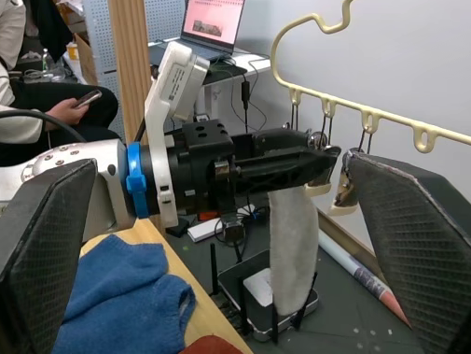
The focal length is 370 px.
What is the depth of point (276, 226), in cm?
28.8
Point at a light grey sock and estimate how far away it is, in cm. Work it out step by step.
Pixel: (294, 214)
Opposite edges: (271, 251), (317, 250)
Span in pixels = sqrt((317 - 271)^2 + (251 - 250)^2) = 46 px
Real span: about 3.6 cm
Distance from the camera = focal length * real span / span in pixels = 370 * 3.6 / 46 = 29.0 cm
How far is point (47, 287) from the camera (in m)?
0.07
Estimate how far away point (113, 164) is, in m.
0.23
